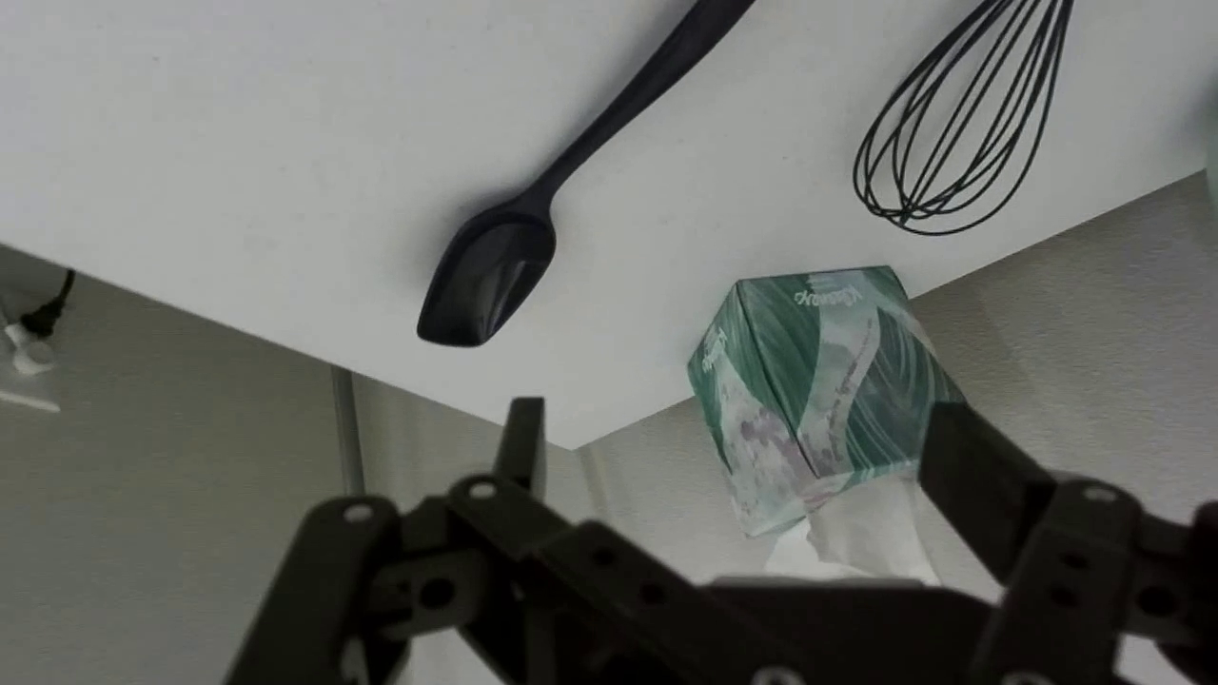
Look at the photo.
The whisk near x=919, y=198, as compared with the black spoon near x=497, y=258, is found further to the right in the image.
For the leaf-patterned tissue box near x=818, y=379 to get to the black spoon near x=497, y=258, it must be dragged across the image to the left.
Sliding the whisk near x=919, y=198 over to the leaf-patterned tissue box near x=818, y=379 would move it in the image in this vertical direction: down.
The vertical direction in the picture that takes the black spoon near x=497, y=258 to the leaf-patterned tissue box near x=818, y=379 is down.
